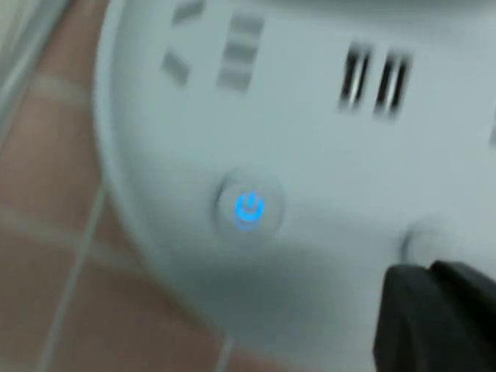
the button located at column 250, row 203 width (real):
1.5 centimetres.
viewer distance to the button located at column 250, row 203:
15.3 centimetres.
